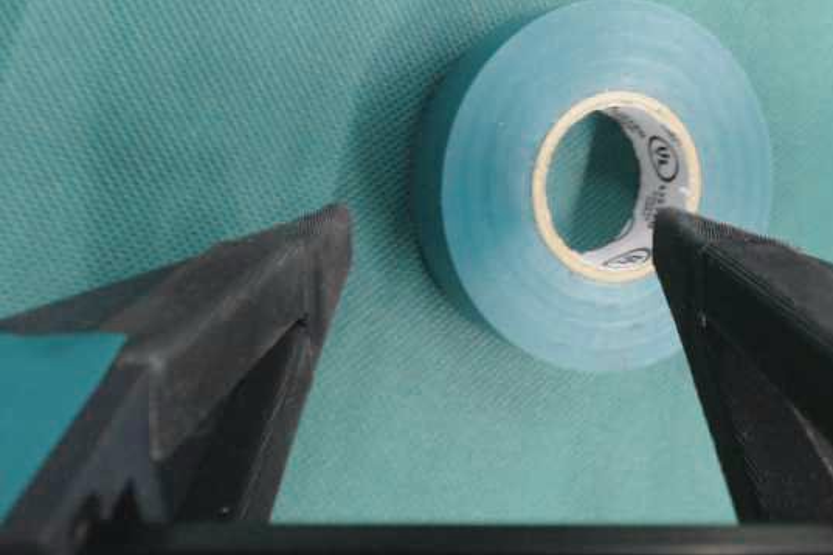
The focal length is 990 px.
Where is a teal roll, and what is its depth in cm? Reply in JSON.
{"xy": [632, 61], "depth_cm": 19.1}
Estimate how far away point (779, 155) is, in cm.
22.7
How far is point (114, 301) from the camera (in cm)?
11.3
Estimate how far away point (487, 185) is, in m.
0.18
